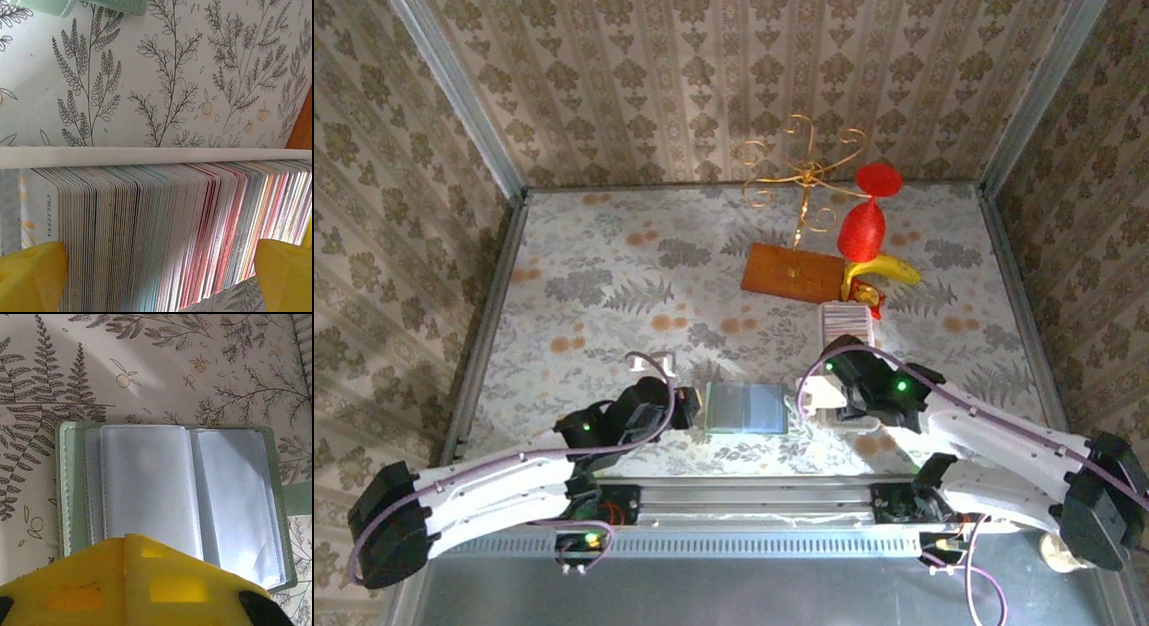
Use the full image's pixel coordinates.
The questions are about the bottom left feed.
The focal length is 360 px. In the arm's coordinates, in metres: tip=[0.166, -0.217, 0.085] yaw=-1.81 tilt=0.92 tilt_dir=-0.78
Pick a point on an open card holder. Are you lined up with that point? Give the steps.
Open card holder: pixel (176, 496)
Where the gripper would land, going straight down: (29, 547)
Offset right in the picture ≈ 0.068 m
Offset up in the picture ≈ 0.023 m
Picture right, in the arm's axes = (cos(yaw), sin(yaw)) = (cos(-1.81), sin(-1.81)) = (-0.237, -0.972)
Picture up, in the arm's axes = (-sin(yaw), cos(yaw)) = (0.972, -0.237)
Move = offset right * picture right + offset up * picture up = 0.068 * (-0.237, -0.972) + 0.023 * (0.972, -0.237) = (0.006, -0.072) m
New position = tip + move = (0.166, -0.217) + (0.006, -0.072) = (0.172, -0.289) m
Distance to move = sqrt(0.006^2 + (-0.072)^2) = 0.072 m
Lined up (within 0.02 m)? 0.072 >= 0.02, so no
